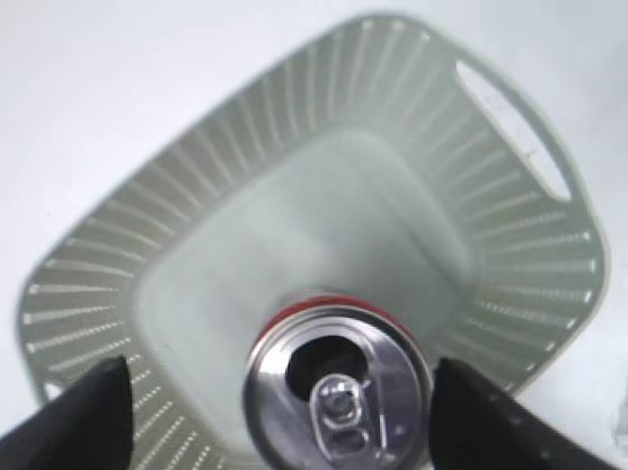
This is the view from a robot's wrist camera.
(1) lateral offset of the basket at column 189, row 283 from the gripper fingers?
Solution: Left: 45 millimeters.
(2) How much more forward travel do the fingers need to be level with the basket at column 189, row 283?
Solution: 169 millimeters.
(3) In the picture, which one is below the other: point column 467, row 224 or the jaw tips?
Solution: The jaw tips.
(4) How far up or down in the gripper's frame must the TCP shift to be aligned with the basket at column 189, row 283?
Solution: Down: 49 millimeters.
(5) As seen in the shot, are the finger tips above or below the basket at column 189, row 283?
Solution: Below.
